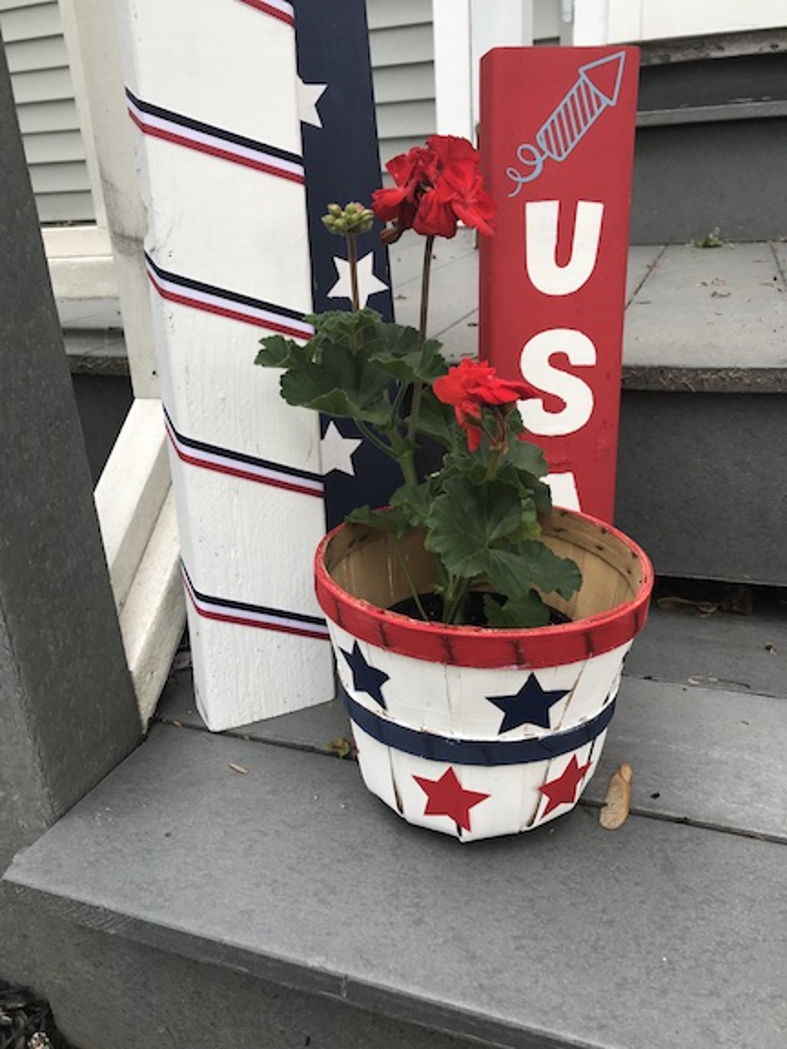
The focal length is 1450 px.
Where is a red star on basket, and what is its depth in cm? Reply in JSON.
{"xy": [449, 798], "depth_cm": 122.9}
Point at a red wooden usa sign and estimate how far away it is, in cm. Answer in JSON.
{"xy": [560, 248], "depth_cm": 138.6}
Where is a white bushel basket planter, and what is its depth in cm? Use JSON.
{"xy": [480, 682], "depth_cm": 116.5}
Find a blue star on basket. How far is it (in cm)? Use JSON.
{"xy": [527, 705], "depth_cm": 117.5}
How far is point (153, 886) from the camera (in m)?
1.247
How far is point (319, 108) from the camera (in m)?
1.371
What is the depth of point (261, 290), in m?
1.326
